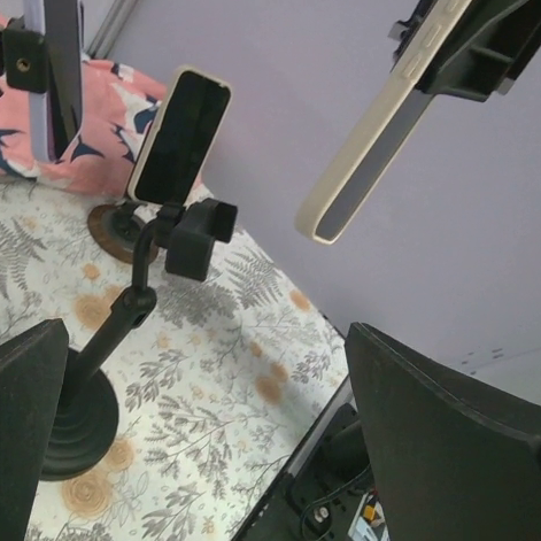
Question: How far from the camera would you say the phone seen at (x=182, y=133) is? Give it in metres.
Answer: About 0.524 meters.

Question: Give the straight-line distance between the round brown-edged disc seen at (x=117, y=242) and the tool tip. Give it in metres.
Answer: About 0.435 meters.

Question: Estimate how far the phone seen at (x=182, y=133) sits to the left or right of the gripper tips. Give it in metres.
Answer: Left by 0.034 meters.

